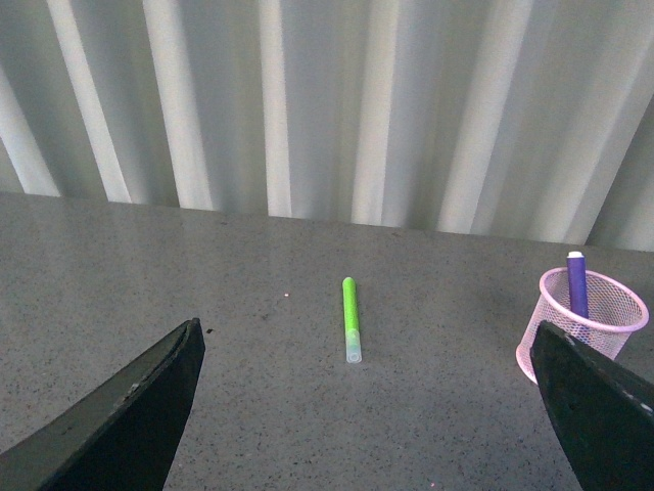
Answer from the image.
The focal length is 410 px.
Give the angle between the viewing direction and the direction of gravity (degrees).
About 59°
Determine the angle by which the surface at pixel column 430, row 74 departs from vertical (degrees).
About 2°
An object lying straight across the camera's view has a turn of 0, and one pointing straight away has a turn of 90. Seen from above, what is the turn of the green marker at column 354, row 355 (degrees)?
About 90°
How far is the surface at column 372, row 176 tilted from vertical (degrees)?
About 6°
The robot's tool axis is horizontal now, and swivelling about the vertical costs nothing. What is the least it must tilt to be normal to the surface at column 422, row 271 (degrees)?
About 90°
